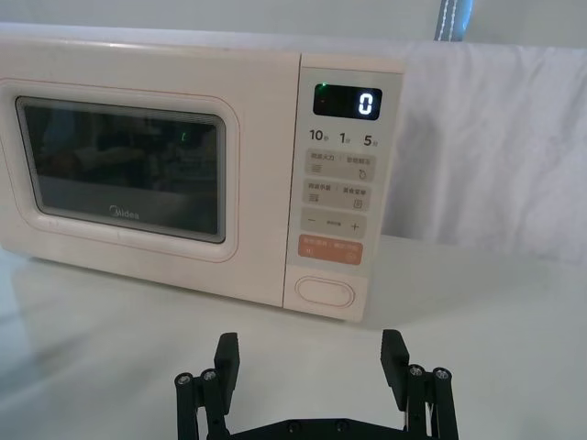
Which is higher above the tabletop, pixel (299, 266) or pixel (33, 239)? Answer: pixel (299, 266)
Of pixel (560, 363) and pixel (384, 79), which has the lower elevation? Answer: pixel (560, 363)
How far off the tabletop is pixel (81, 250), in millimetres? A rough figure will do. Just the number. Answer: 33
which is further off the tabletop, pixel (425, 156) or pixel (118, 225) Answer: pixel (425, 156)
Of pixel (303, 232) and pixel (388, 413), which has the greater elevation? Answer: pixel (303, 232)
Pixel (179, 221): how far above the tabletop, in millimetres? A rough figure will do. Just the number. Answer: 89
